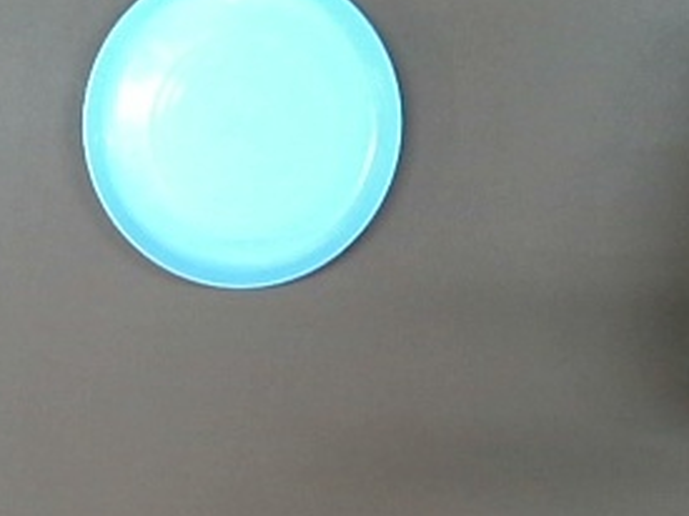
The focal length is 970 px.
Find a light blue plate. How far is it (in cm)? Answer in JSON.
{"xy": [244, 103], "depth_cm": 57.0}
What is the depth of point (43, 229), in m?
0.602
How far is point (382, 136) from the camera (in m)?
0.566
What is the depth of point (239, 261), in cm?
59.1
